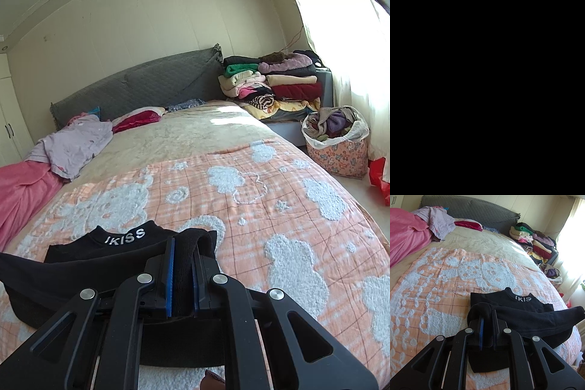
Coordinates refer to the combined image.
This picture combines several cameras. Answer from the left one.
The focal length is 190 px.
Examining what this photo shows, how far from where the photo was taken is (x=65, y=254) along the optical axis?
313mm

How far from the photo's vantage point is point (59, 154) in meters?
0.78

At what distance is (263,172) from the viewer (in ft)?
1.52

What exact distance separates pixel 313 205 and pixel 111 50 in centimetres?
242.7

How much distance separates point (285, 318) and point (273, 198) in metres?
0.35

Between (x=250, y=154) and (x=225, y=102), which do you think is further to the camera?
(x=225, y=102)

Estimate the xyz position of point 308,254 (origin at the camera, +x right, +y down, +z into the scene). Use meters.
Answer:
(0.181, 0.091, 0.240)

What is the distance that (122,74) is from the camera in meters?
1.62

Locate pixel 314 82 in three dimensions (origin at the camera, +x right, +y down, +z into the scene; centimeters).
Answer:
(107.2, -97.5, 113.1)

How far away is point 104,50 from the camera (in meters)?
1.49

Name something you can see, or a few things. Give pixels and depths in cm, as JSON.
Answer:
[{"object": "lettered collar", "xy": [126, 236], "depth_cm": 34.3}, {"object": "grey padded headboard", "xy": [138, 87], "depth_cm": 167.1}, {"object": "lilac garment", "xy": [74, 147], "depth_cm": 90.5}, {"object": "floral laundry bag", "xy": [336, 147], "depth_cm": 95.7}]

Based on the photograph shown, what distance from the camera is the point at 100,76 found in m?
1.67

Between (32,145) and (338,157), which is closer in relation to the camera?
(338,157)

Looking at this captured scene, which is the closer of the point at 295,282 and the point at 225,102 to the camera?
the point at 295,282

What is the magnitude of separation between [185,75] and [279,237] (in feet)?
6.21

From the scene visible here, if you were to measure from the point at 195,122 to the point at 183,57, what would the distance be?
1.17 metres

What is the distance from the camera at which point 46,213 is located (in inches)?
21.11

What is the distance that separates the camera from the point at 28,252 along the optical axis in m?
0.36
